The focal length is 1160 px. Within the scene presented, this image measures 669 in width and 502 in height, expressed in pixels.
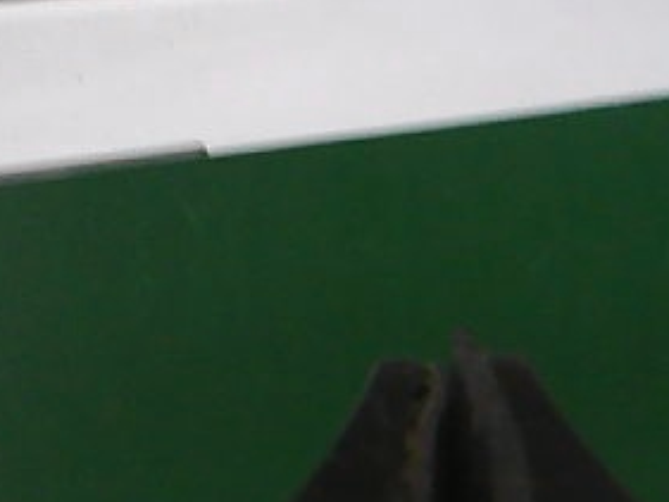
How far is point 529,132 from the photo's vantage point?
0.382m

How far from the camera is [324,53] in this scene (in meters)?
0.520

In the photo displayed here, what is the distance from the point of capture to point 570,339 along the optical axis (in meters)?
0.329

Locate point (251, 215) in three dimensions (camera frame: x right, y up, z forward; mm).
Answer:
(-26, 11, 370)

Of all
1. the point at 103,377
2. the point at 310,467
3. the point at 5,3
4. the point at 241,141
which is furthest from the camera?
the point at 5,3

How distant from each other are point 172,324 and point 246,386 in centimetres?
3.2

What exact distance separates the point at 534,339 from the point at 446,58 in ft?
0.698

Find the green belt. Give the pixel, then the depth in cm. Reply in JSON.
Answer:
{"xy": [632, 296], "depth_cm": 33.7}

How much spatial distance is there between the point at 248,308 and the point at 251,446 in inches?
1.81

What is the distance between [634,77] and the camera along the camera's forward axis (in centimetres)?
49.6

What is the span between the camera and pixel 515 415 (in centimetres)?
10.4

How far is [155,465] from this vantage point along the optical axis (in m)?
0.317

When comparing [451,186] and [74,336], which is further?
[451,186]

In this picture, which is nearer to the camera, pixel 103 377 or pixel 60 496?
pixel 60 496

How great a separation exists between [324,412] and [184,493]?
4.2 cm

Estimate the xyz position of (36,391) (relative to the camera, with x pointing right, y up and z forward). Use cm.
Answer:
(-8.1, -3.8, 33.6)

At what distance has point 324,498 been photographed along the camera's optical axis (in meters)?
0.091

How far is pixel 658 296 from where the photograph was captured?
0.336 meters
